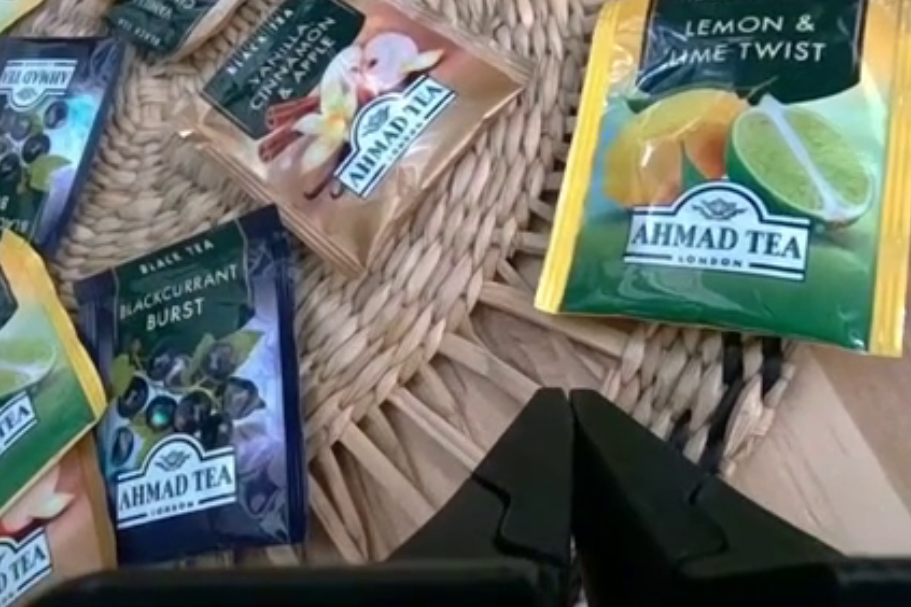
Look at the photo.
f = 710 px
Prompt: Which word wrongly describes where the yellow lemon-lime sachet seen at (735, 212) is relative to the dark tea sachet seen at (188, 308), right or left?
Response: left

Prompt: To slide the dark tea sachet seen at (188, 308) toward the centre of the photo, which side of it should you push on, right or left?
Response: left

Prompt: If y coordinates were measured upward from the bottom edge of the photo, which of the yellow lemon-lime sachet seen at (735, 212) or the dark tea sachet seen at (188, 308) would have the smaller y?
Response: the dark tea sachet

Prompt: Reading the photo as a north-up map, which of the dark tea sachet seen at (188, 308) or the yellow lemon-lime sachet seen at (735, 212) would you reach first when walking in from its southern edge?
Response: the dark tea sachet

